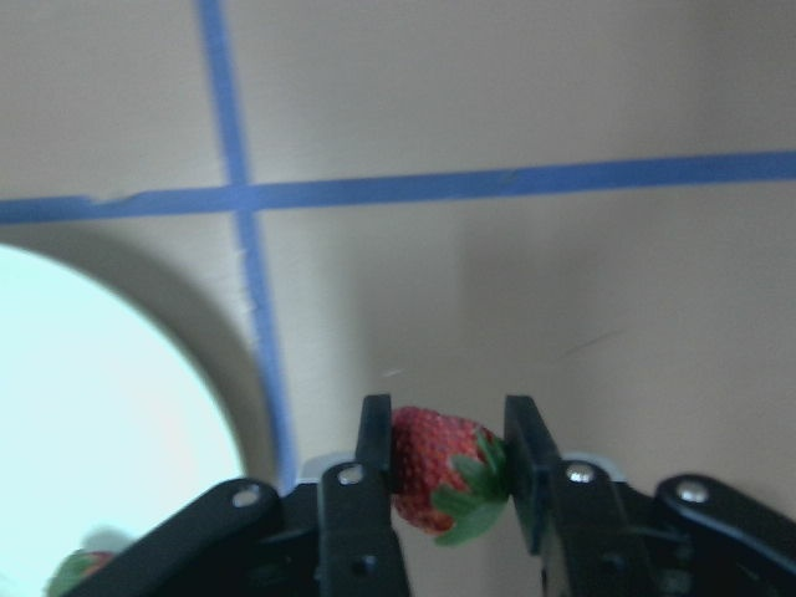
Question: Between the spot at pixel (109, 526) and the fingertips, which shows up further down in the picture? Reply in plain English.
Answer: The spot at pixel (109, 526) is further down in the picture.

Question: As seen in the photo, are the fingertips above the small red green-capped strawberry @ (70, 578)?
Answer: Yes.

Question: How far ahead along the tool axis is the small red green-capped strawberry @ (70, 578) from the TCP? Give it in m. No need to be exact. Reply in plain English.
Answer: Depth-wise, along the approach, the small red green-capped strawberry @ (70, 578) lies in front of the fingers by 0.06m.

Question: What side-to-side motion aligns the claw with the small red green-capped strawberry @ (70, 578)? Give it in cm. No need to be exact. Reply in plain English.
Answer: The lateral move that lines the hand up with the small red green-capped strawberry @ (70, 578) is 15cm to the left.

